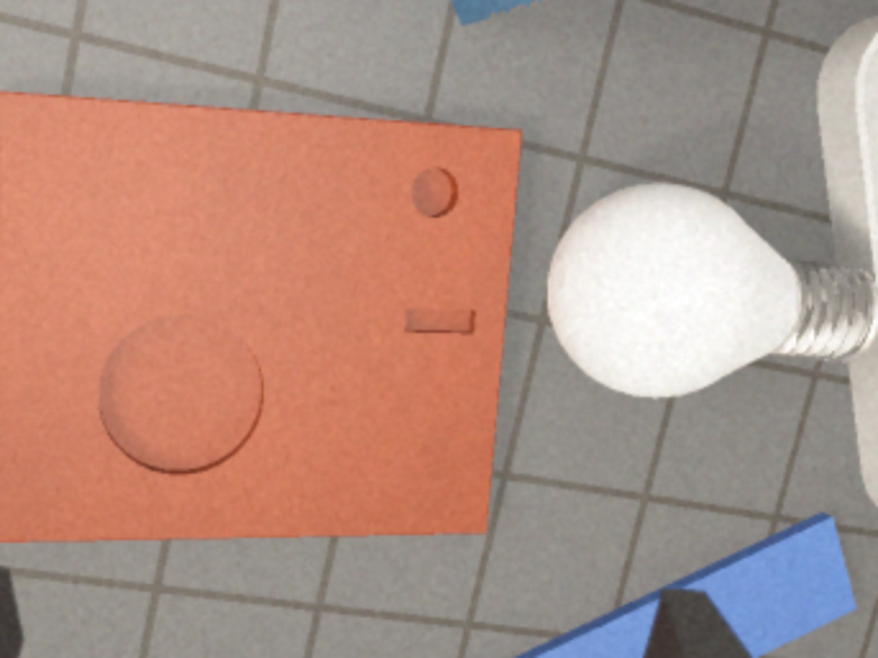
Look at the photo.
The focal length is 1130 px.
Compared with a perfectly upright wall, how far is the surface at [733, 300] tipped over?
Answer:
77°.
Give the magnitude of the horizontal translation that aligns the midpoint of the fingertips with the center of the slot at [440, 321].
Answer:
0.06 metres.
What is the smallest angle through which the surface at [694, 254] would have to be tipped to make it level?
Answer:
27°.
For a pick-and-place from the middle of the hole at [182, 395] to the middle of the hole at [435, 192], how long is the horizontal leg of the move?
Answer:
0.08 metres.
